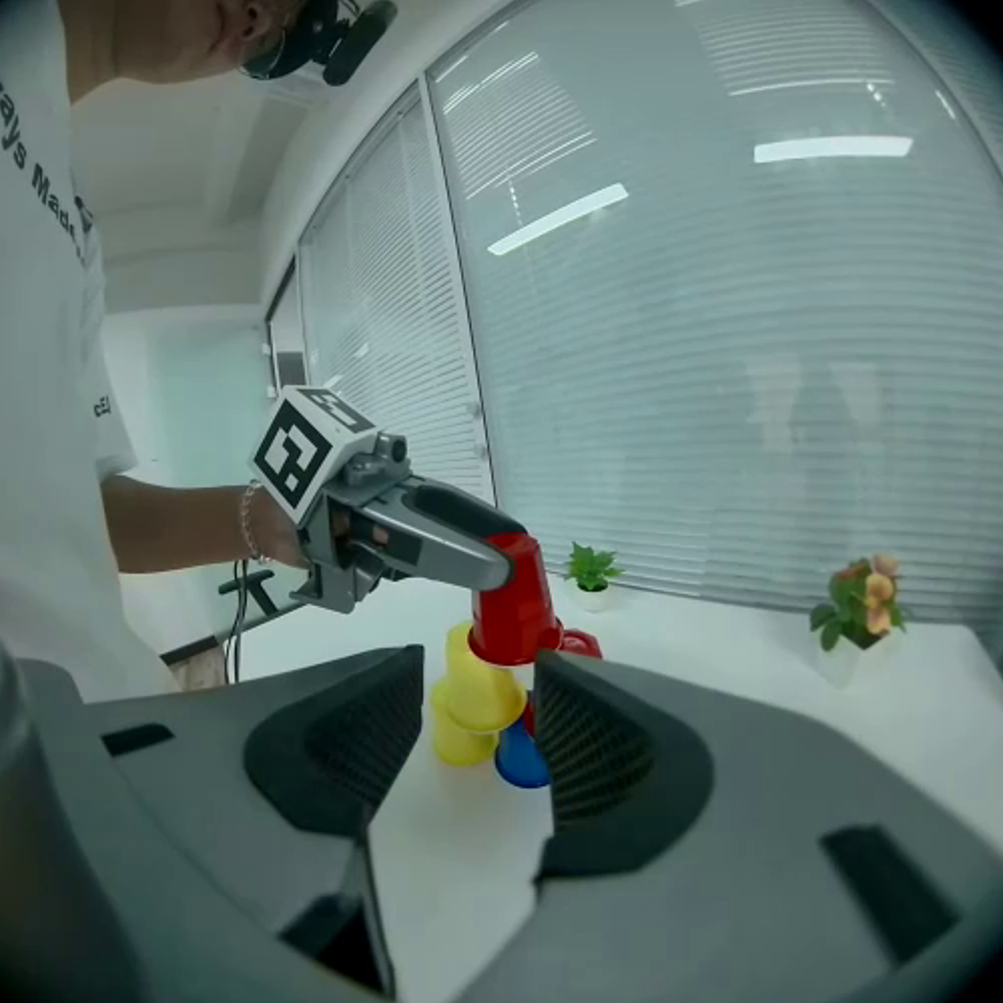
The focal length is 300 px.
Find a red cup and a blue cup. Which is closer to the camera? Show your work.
Red cup: at (510, 596), depth ≈ 17.9 cm
Blue cup: at (518, 759), depth ≈ 21.7 cm
Compare the depths: 17.9 < 21.7
Closer: red cup
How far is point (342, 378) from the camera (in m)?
1.094
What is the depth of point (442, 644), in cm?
45.2
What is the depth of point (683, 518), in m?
0.448
